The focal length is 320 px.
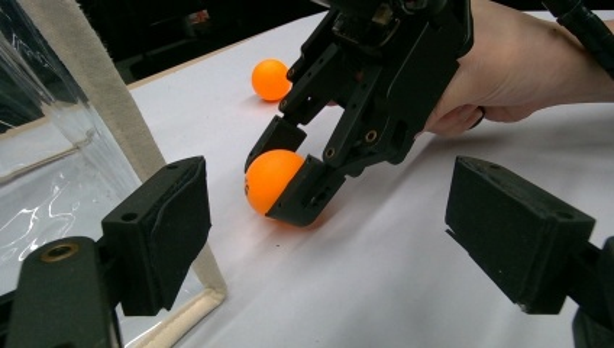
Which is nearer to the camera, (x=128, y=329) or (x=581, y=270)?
(x=581, y=270)

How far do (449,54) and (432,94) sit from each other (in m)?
0.019

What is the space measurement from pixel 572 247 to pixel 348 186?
15.0cm

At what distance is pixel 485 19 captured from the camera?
5.85 inches

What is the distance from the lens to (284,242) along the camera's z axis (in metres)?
0.179

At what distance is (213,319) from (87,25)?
4.98 inches

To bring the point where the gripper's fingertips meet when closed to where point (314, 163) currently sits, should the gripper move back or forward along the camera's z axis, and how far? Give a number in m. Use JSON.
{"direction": "forward", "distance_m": 0.036}

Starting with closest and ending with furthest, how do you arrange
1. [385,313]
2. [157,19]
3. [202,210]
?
[202,210] → [385,313] → [157,19]

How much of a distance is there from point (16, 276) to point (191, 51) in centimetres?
131.9

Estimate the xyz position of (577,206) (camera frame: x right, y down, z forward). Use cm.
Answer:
(15.2, 1.8, 17.5)

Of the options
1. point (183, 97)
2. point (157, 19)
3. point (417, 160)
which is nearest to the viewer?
point (417, 160)

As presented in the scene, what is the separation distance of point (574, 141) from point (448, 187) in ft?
0.354

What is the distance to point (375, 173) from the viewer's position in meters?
0.218

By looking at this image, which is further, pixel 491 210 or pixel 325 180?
pixel 325 180

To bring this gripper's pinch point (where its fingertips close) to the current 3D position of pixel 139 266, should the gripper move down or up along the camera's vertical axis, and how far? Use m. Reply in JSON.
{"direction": "down", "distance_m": 0.018}

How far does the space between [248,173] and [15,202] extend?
20.3cm

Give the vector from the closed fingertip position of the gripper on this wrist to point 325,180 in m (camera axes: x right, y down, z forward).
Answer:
(-0.001, 0.001, 0.041)

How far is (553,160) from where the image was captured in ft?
0.681

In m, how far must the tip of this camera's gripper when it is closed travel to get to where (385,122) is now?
0.037

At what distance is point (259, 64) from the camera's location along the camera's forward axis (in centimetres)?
30.9

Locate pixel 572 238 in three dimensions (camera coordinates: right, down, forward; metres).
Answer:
(0.054, 0.013, 0.063)

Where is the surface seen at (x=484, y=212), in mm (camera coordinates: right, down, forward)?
(46, 10, 80)

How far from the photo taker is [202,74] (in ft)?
1.391

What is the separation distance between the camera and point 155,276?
0.070 meters

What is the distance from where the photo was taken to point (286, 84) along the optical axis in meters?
0.312

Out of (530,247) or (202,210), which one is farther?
(202,210)

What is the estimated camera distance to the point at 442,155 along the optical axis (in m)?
0.225
